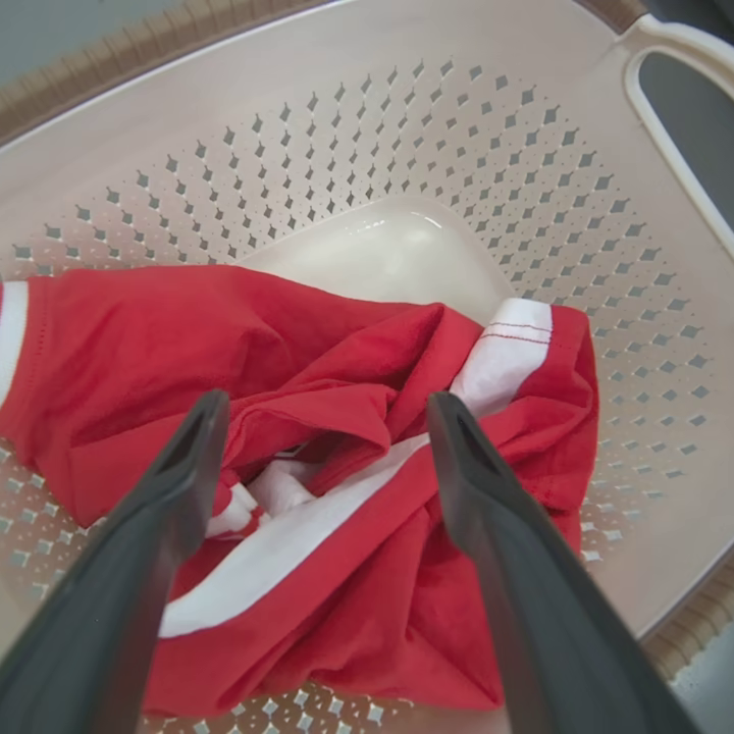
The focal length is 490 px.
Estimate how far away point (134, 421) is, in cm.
18.7
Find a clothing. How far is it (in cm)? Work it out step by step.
Location: (132, 347)
Endpoints: (272, 274), (280, 692)
Size in pixels = √((280 - 272)² + (692 - 274)²) = 418 px
Physical size ≈ 16.4 cm
Distance = focal length × physical size / size in pixels = 490 × 16.4 / 418 = 19.2 cm
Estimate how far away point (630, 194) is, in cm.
20.3
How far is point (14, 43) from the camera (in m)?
0.279
